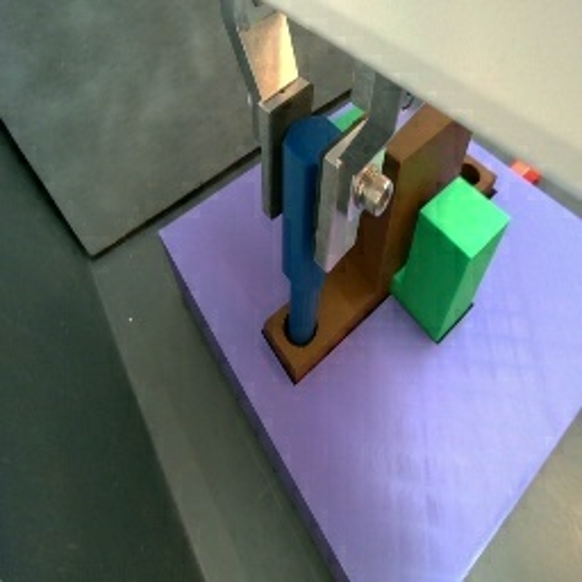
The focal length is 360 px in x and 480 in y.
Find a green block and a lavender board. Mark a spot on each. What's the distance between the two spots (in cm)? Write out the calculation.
Green block: at (458, 235), depth ≈ 16.5 cm
Lavender board: at (403, 455), depth ≈ 17.3 cm
Gap across the image ≈ 8.3 cm
Depth gap = 17.3 − 16.5 = 0.8 cm
Total distance = √(gap across the image² + depth gap²) = √(8.3² + 0.8²) = 8.3 cm
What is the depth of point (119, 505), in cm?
17.7
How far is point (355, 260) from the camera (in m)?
0.211
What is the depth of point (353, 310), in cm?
20.4
